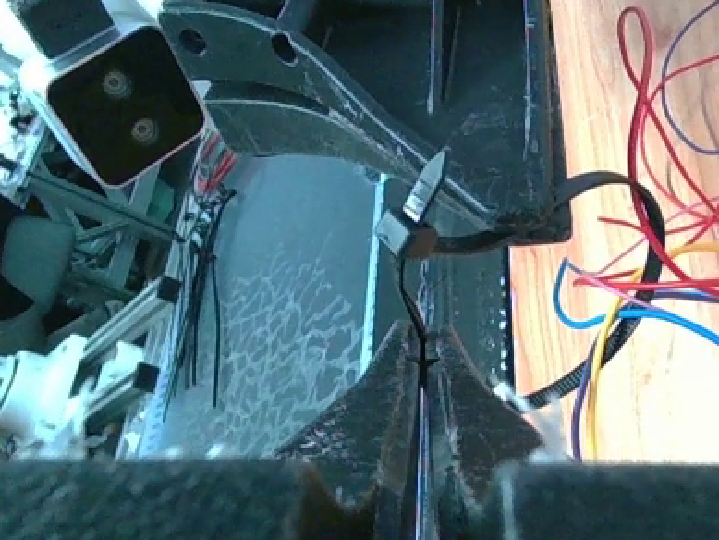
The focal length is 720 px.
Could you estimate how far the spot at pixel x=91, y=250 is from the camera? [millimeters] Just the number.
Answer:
3784
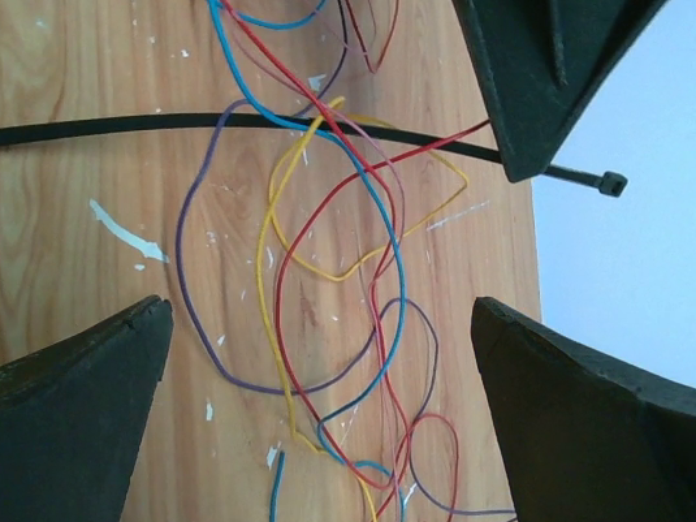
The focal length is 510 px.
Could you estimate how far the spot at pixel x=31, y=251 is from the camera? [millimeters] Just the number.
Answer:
135
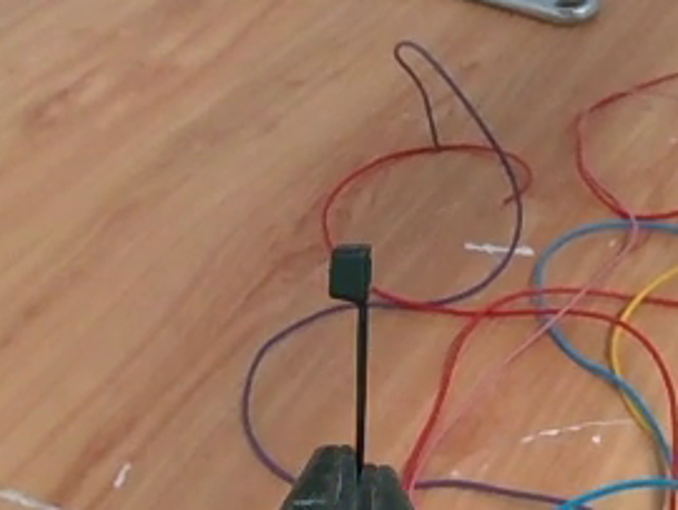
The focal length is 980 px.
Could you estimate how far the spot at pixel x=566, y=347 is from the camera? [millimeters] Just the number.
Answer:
315
